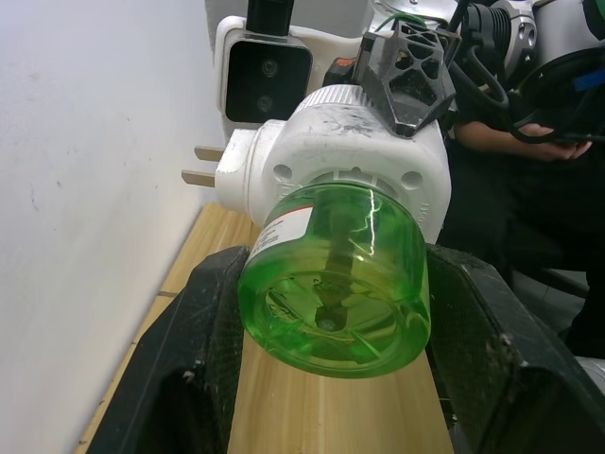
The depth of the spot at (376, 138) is 4 in.
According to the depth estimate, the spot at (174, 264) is 19 in from the camera.
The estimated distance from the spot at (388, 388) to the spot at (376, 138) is 12 in.
